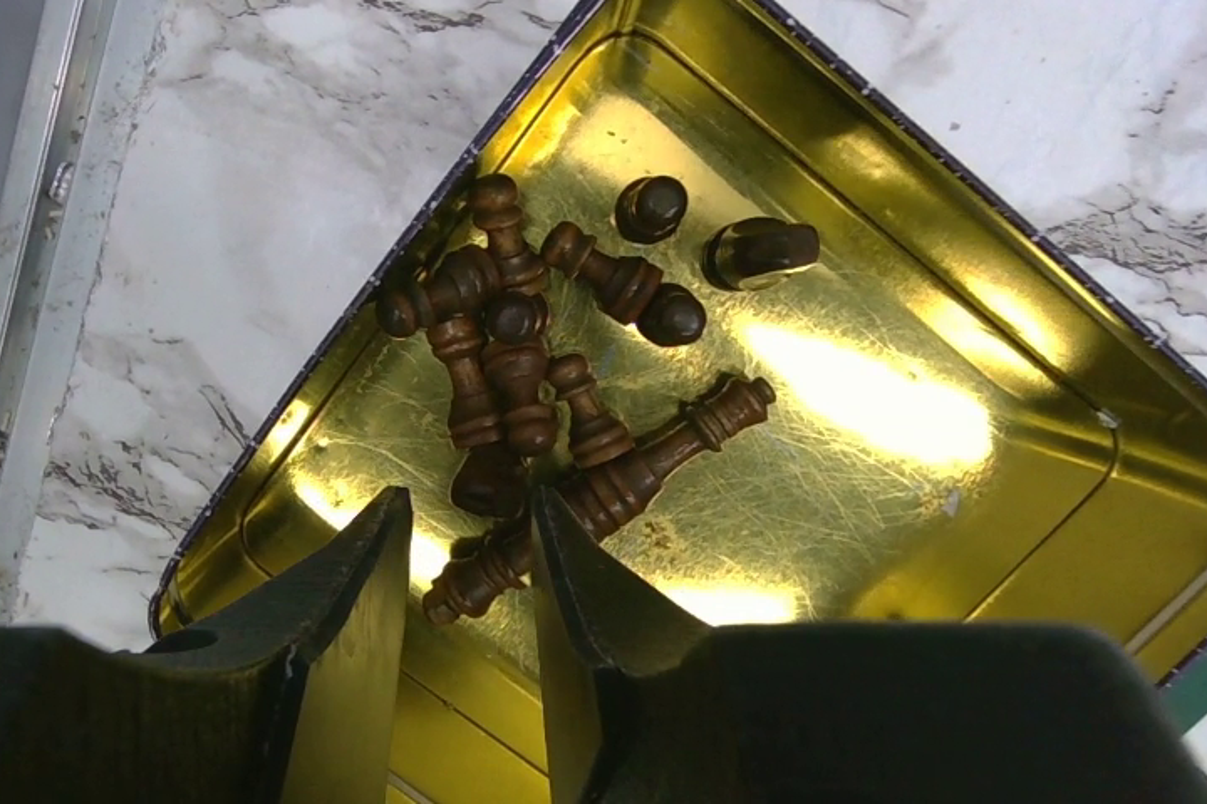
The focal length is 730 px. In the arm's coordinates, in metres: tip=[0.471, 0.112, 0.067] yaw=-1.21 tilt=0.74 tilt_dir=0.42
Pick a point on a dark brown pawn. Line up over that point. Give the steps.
Dark brown pawn: pixel (599, 436)
Spot straight below the gripper: (476, 482)
Gap right in the picture ≈ 0.029 m
Gap up in the picture ≈ 0.009 m
Picture right, in the arm's axes = (cos(yaw), sin(yaw)) = (cos(-1.21), sin(-1.21)) = (0.353, -0.936)
Picture up, in the arm's axes = (-sin(yaw), cos(yaw)) = (0.936, 0.353)
Move = gap right · picture right + gap up · picture up = 0.029 · (0.353, -0.936) + 0.009 · (0.936, 0.353) = (0.019, -0.024) m
Target = tip + move = (0.471, 0.112) + (0.019, -0.024) = (0.490, 0.088) m
Distance to move = √(0.019² + (-0.024)²) = 0.031 m
Lined up before moving (within 0.02 m)? 0.031 ≥ 0.02, so no
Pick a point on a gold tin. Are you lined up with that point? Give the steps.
Gold tin: pixel (964, 481)
Spot straight below the gripper: (476, 482)
Gap right in the picture ≈ 0.125 m
Gap up in the picture ≈ -0.004 m
Picture right, in the arm's axes = (cos(yaw), sin(yaw)) = (cos(-1.21), sin(-1.21)) = (0.353, -0.936)
Picture up, in the arm's axes = (-sin(yaw), cos(yaw)) = (0.936, 0.353)
Move = gap right · picture right + gap up · picture up = 0.125 · (0.353, -0.936) + (-0.004) · (0.936, 0.353) = (0.040, -0.118) m
Target = tip + move = (0.471, 0.112) + (0.040, -0.118) = (0.511, -0.006) m
Distance to move = √(0.040² + (-0.118)²) = 0.125 m
Lined up (within 0.02 m)? 0.125 ≥ 0.02, so no
